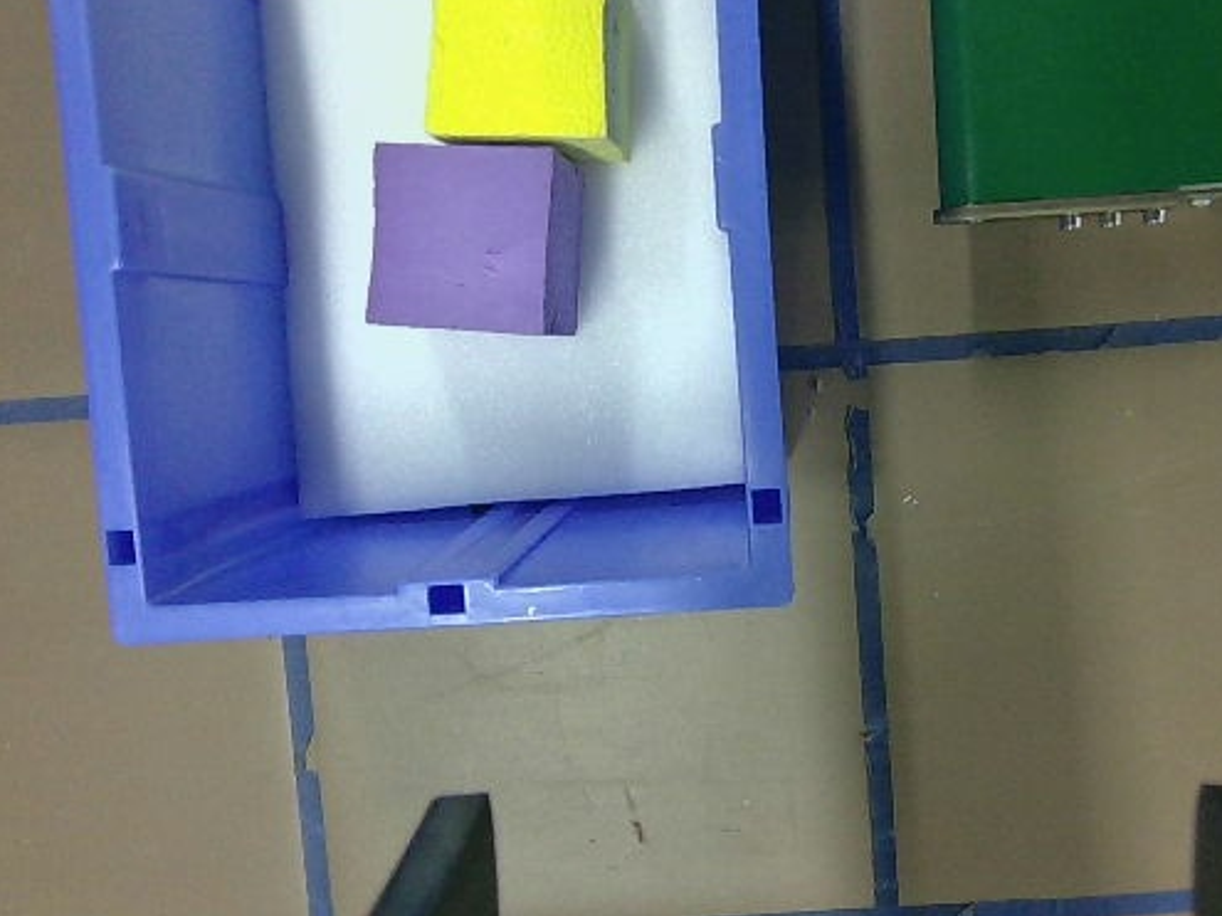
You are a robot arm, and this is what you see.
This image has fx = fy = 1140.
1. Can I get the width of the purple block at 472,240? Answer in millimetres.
74
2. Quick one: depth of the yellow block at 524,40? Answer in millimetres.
365
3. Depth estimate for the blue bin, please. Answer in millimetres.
366
